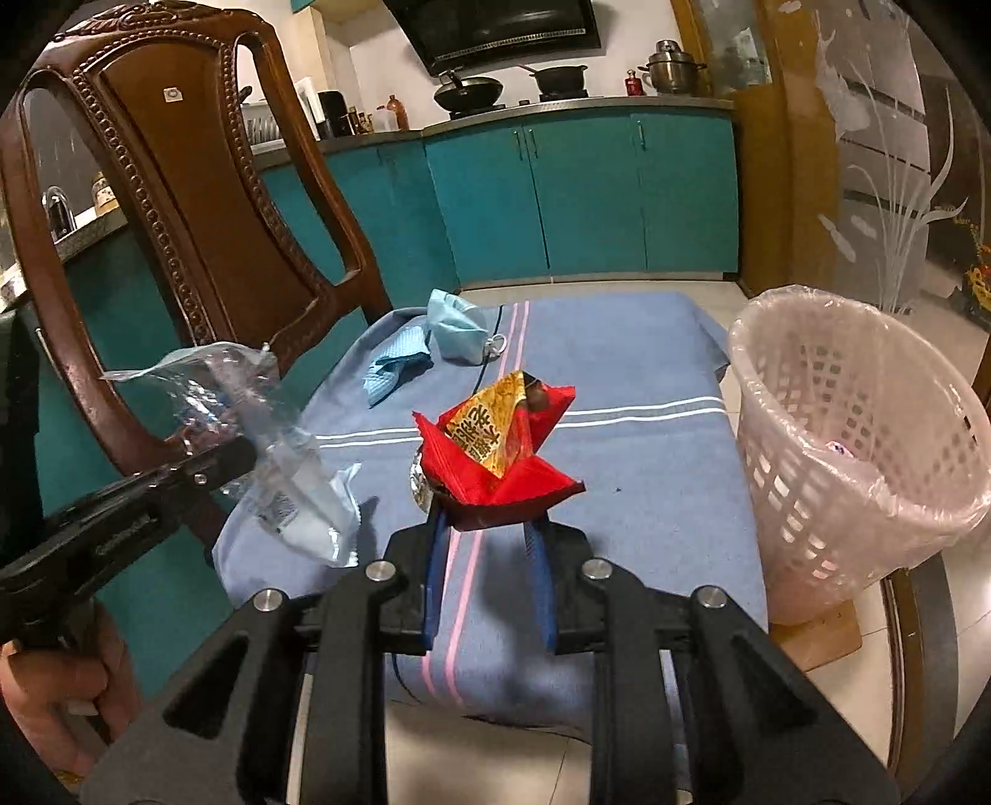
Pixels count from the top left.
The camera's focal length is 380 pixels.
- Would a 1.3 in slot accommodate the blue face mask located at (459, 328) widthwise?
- no
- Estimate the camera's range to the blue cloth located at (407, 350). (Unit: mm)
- about 389 mm
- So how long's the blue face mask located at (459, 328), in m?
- about 0.088 m
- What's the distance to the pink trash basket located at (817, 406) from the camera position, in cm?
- about 31.6 cm
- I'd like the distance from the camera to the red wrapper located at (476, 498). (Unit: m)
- about 0.097 m
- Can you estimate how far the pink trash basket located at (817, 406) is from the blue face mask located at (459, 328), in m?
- about 0.414 m
